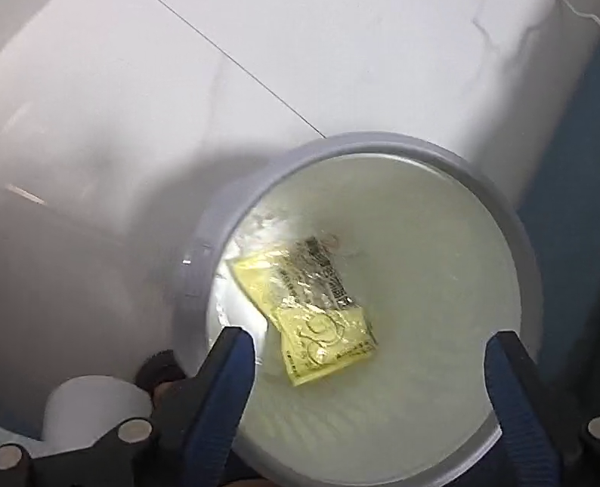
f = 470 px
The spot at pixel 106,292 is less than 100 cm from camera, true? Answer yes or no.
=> Yes.
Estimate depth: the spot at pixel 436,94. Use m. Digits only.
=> 0.50
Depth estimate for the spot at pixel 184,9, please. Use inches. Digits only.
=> 17
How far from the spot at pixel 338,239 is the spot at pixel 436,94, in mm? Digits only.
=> 228
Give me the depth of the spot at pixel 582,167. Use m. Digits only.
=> 0.40
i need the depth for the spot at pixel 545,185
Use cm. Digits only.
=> 45
